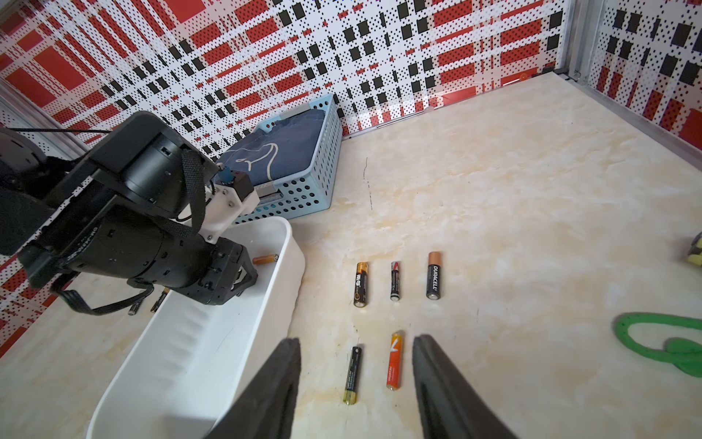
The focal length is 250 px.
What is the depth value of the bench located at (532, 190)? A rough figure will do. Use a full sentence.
The picture puts the bench located at (532, 190) at a depth of 12 in.

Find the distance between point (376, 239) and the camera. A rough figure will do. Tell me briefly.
The camera is separated from point (376, 239) by 13 in.

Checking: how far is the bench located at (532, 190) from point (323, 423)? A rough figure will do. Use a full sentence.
The bench located at (532, 190) and point (323, 423) sit about 13 in from each other.

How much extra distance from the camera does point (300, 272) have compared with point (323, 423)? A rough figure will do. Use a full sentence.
From the viewpoint, point (300, 272) is farther than point (323, 423) by approximately 4 in.

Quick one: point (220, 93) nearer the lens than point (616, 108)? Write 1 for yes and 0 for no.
0

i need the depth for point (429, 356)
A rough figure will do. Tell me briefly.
Point (429, 356) is at a depth of 3 in.

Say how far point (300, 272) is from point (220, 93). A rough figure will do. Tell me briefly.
From point (300, 272) to point (220, 93) it is 20 in.

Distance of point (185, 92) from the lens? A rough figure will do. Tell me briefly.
Looking through the camera, point (185, 92) is about 23 in away.

